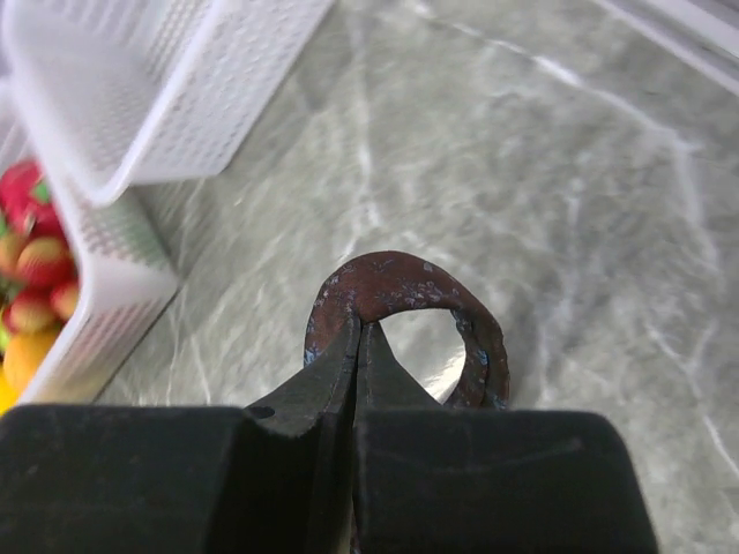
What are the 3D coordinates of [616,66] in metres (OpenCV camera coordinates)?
(0.129, -0.113, 0.244)

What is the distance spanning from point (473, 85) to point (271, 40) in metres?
0.145

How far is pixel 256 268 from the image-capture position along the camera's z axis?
0.374 metres

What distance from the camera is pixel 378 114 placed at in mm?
320

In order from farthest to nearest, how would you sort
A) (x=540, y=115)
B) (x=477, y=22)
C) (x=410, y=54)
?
(x=410, y=54) → (x=477, y=22) → (x=540, y=115)

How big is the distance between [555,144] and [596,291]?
8.6 centimetres

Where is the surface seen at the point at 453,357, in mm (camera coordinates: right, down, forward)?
(47, 52, 285)

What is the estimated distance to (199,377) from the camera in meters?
0.406

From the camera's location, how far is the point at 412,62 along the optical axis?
1.007 ft

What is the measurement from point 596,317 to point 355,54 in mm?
245

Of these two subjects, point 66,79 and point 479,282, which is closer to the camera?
point 479,282

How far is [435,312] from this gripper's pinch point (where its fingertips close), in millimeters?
150

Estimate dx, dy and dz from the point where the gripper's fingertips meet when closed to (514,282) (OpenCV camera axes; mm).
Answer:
(86, -14, 119)

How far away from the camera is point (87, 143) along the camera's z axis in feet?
1.135

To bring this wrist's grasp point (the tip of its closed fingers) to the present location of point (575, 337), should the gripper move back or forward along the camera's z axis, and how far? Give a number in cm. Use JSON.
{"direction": "forward", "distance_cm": 10.1}

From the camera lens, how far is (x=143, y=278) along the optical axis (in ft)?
1.227

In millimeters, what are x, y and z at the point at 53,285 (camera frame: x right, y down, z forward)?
(-272, 9, 376)

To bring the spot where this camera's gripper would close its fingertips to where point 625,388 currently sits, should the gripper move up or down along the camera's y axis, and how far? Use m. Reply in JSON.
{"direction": "down", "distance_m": 0.041}

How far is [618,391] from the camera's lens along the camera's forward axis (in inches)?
9.39

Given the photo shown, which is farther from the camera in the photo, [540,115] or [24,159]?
[24,159]

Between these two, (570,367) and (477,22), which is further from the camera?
(477,22)

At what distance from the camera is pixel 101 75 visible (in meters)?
0.423

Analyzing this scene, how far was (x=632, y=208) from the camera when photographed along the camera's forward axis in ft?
0.781

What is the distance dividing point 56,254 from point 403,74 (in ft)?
1.011

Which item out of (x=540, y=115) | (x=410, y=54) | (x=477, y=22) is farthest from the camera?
(x=410, y=54)

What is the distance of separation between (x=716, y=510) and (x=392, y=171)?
0.848ft

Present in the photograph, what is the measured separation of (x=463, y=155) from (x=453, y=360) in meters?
0.130
